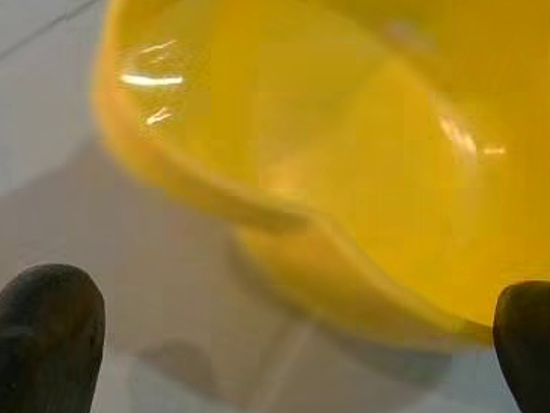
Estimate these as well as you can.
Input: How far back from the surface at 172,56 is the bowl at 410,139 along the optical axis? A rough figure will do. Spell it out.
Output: four centimetres
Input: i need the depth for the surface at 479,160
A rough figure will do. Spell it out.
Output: eighteen centimetres
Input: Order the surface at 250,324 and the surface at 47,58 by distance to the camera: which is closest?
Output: the surface at 250,324
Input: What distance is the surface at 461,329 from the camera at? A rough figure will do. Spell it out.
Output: twelve centimetres
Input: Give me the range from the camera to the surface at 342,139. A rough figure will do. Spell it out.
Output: seventeen centimetres
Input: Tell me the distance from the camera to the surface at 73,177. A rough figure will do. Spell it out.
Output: seventeen centimetres
